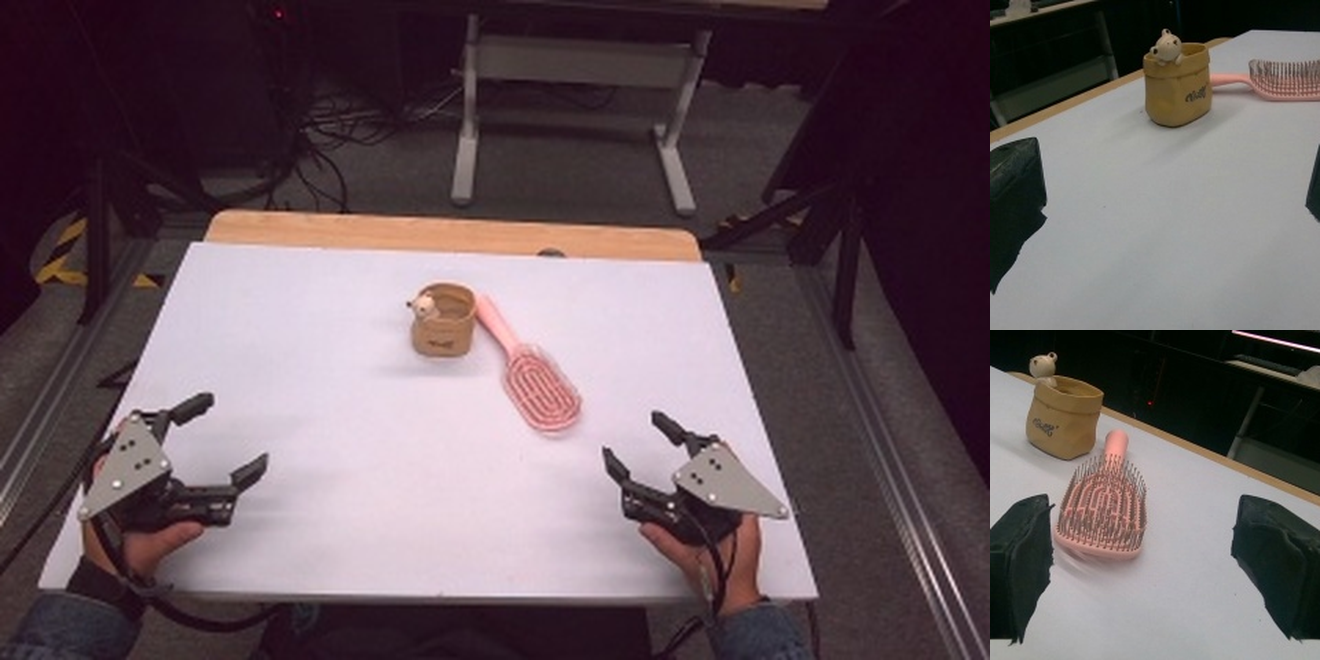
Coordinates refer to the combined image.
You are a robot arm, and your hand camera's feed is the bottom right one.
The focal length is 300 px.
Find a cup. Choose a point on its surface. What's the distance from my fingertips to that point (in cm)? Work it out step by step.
Where the fingertips would meet: pixel (1141, 512), depth ≈ 11.2 cm
Cup: pixel (1062, 415), depth ≈ 32.3 cm
Forward = object depth - fingertip depth = 32.3 - 11.2 = 21.1 cm
Right of the fingertips ≈ -6.8 cm
Down from the fingertips ≈ -9.2 cm
Total distance = sqrt(forward^2 + right^2 + down^2) = sqrt(21.1^2 + (-6.8)^2 + (-9.2)^2) = 24.0 cm
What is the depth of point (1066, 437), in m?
0.335
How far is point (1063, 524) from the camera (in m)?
0.227
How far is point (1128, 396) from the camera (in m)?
1.817
